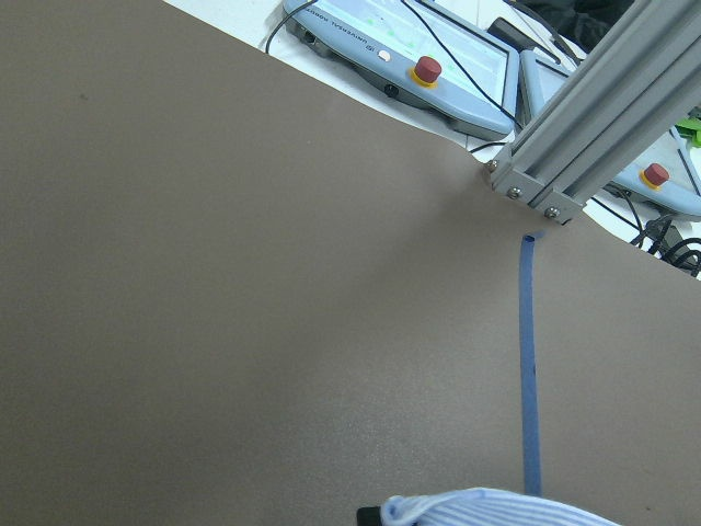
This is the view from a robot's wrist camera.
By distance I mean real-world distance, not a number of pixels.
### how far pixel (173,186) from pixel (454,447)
I get 184 mm.

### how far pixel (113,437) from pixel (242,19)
I get 501 mm.

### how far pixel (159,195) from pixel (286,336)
I get 94 mm.

